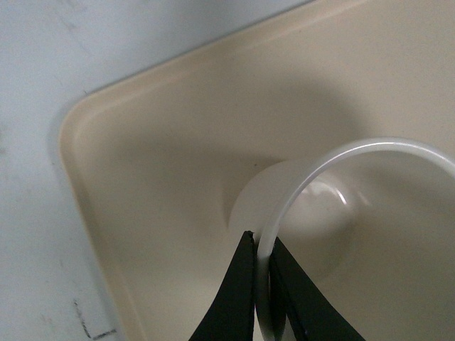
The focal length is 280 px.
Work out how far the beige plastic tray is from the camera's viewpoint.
188 millimeters.

